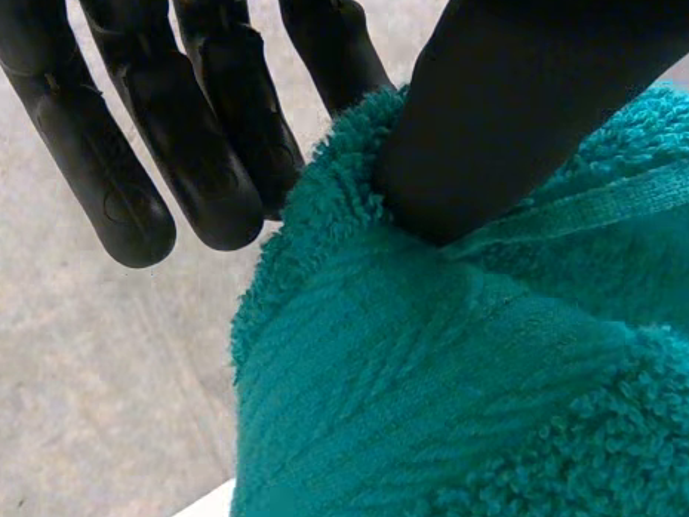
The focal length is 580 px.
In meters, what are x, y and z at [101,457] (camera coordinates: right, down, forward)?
(-0.265, 0.217, 0.614)

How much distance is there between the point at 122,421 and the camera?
62.7cm

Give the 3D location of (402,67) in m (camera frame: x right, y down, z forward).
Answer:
(0.083, -0.277, 0.851)

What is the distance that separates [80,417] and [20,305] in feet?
0.447

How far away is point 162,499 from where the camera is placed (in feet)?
2.106

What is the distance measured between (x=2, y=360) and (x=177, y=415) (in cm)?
19.7

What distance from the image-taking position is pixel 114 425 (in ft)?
2.044

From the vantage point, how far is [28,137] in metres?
0.601

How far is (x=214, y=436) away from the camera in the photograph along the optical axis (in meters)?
0.676

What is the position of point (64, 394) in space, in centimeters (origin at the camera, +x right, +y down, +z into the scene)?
(-30.0, 14.7, 60.0)

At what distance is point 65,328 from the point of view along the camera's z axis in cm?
60.6

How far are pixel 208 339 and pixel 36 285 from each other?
0.200 m

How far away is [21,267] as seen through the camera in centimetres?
58.9

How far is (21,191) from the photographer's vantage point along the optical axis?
59.4cm

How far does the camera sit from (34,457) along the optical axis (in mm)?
582

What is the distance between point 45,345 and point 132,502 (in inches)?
7.85
